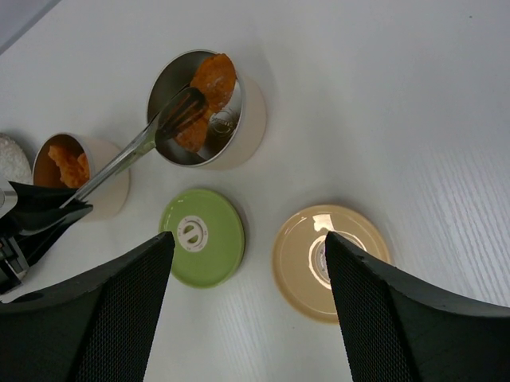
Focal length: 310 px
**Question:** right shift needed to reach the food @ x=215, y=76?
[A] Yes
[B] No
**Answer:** B

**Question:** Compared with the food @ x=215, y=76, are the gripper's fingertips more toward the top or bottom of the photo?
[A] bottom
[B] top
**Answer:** A

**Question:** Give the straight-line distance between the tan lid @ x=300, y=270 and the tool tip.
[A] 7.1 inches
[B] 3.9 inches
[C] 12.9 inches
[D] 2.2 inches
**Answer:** A

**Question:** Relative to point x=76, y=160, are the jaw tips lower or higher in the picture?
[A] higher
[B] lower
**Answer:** B

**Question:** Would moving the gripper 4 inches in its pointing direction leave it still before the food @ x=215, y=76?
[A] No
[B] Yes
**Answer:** B

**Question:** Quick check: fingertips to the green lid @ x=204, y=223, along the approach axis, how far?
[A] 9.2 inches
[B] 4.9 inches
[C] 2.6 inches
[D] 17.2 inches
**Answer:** B

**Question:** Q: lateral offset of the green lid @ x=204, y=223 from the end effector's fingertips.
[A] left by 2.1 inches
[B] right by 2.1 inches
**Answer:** A

